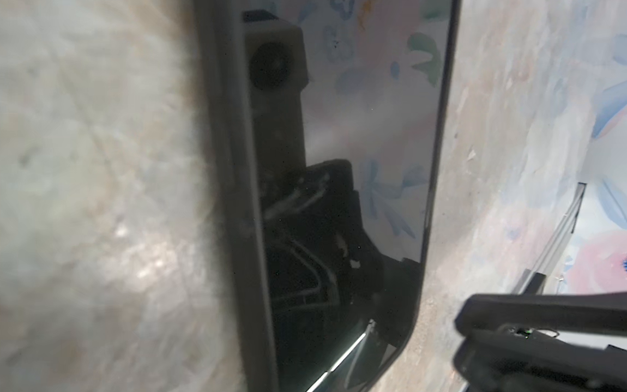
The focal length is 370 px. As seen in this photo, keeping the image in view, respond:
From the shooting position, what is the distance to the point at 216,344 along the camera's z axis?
77mm

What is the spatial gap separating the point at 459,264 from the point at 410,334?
70 mm

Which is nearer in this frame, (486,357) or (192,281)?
(192,281)

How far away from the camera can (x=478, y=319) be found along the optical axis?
0.394 feet

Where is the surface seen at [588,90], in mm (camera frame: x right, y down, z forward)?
(257, -90, 360)

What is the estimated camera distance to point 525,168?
251 mm

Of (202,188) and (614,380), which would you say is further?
(614,380)

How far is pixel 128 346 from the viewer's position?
62 millimetres

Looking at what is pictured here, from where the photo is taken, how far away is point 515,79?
190 millimetres

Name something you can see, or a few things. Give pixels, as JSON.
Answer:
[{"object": "dark case", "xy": [228, 187]}]

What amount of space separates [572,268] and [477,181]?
1.750ft

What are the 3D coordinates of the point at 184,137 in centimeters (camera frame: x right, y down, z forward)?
(-2.2, -0.9, 6.3)

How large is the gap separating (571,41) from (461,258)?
6.68 inches

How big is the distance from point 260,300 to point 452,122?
10.6 centimetres

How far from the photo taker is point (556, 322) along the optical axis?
0.363 ft

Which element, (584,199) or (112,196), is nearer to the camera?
(112,196)

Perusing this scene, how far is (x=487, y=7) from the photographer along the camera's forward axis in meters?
0.145

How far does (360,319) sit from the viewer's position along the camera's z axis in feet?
0.345
